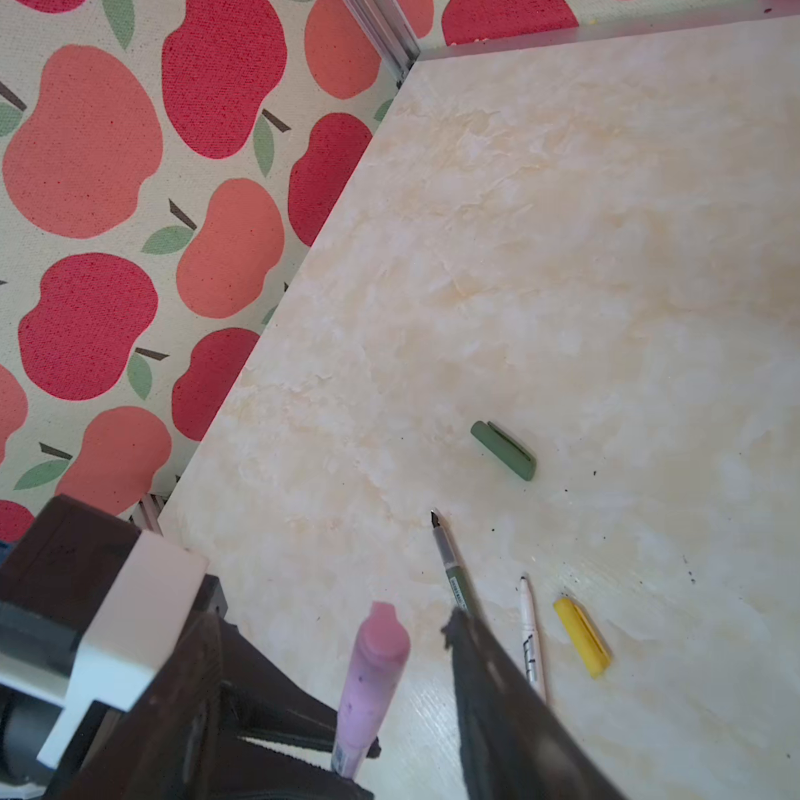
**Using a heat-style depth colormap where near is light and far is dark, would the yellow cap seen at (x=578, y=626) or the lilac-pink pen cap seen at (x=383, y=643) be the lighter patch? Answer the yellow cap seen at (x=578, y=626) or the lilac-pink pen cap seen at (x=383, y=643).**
The lilac-pink pen cap.

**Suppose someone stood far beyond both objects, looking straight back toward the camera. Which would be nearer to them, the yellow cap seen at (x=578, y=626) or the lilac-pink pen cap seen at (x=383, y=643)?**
The yellow cap.

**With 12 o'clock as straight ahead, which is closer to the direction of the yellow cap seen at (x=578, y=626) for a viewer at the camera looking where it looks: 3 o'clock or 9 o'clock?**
3 o'clock.

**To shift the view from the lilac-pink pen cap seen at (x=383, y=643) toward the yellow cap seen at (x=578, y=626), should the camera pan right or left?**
Right.

